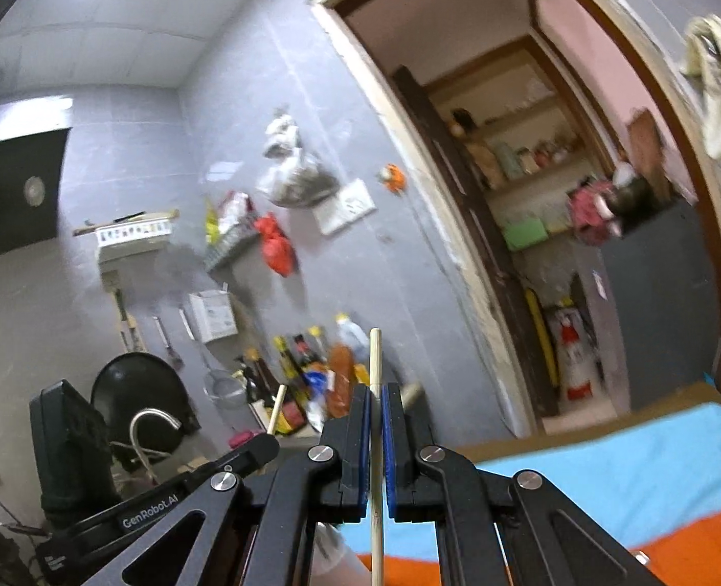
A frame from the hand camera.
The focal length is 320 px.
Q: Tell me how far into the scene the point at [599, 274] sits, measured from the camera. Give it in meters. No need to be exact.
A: About 0.86 m.
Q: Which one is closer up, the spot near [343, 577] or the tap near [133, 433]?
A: The spot near [343, 577].
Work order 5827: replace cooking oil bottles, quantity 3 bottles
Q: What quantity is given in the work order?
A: 3 bottles
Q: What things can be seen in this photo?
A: There are black grippers, a thin wooden stick, a wok, a tap, hanging utensils, bottles, hanging bags, a doorway with shelves beyond it, and a blue and orange surface.
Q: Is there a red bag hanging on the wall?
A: Yes
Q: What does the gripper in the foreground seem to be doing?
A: Holding a thin wooden stick
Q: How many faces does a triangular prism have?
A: Five
